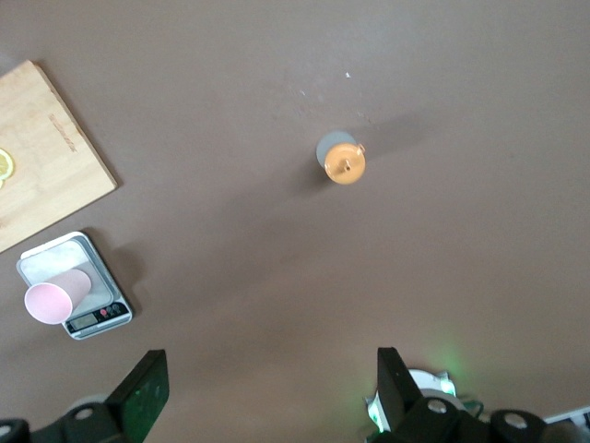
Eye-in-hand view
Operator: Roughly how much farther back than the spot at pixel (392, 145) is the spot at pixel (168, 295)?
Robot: How much farther the spot at pixel (168, 295) is than the spot at pixel (392, 145) from the camera: 10.3 cm.
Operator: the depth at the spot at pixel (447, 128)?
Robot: The spot at pixel (447, 128) has a depth from the camera of 60.0 cm.
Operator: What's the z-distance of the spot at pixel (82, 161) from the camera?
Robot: Seen from the camera, the spot at pixel (82, 161) lies at a depth of 62.6 cm.
